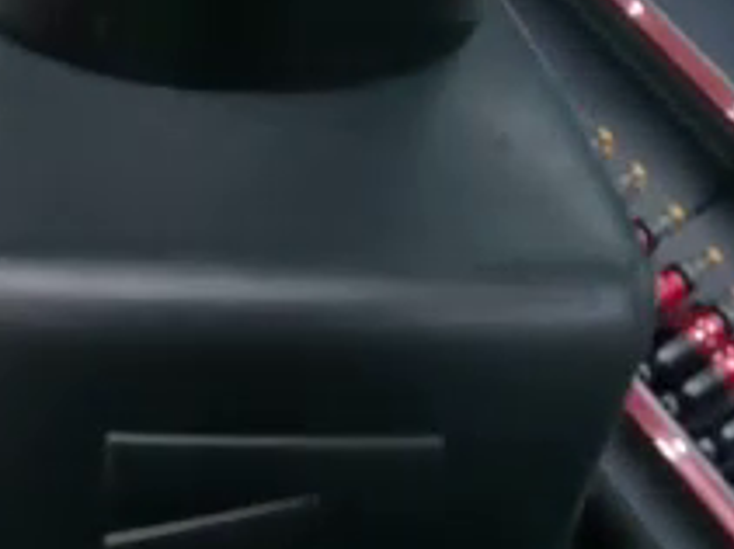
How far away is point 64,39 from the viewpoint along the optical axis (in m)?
0.058

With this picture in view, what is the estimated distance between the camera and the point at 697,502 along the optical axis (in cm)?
181.2

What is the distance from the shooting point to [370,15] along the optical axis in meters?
0.062

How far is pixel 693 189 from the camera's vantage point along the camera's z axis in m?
2.047

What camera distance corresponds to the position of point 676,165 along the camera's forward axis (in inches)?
81.14

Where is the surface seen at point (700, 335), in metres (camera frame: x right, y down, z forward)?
(0.486, 0.095, 1.908)

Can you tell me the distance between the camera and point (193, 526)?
2.34 inches

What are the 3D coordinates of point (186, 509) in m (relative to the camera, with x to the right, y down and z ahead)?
(-0.009, 0.012, 0.059)

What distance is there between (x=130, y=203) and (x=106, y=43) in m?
0.010

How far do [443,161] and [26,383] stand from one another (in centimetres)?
2.4

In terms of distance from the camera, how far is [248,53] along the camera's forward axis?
0.059m

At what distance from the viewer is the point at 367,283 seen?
54 mm

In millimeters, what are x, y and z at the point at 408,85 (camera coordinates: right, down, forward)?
(2, -10, 65)

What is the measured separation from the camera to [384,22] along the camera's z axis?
2.48 inches
